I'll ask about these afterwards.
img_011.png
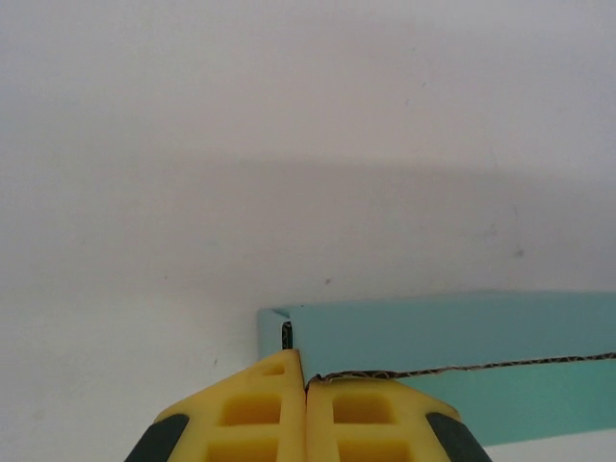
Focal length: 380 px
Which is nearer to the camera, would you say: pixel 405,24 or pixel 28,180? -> Pixel 28,180
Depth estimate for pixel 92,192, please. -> 20 cm
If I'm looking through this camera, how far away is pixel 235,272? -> 20 cm
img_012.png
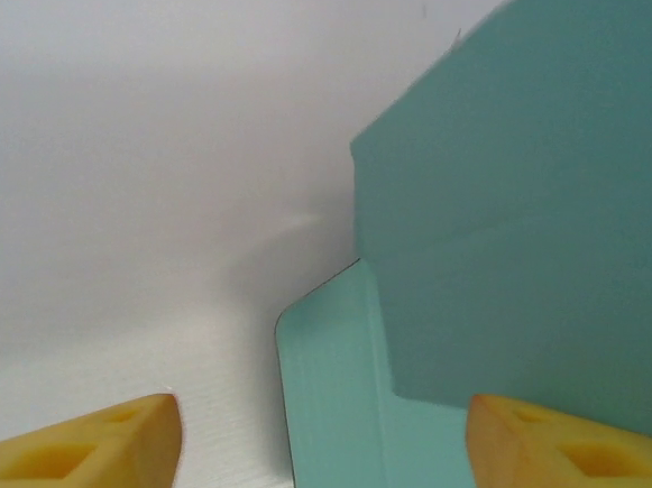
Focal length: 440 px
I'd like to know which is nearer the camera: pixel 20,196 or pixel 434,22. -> Pixel 20,196
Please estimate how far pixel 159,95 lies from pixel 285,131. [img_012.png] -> 5 cm
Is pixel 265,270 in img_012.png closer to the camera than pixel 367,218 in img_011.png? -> Yes
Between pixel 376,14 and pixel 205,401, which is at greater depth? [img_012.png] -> Pixel 376,14
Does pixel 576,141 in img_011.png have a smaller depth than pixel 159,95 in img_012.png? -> No
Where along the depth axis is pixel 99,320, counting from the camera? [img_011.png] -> 19 cm
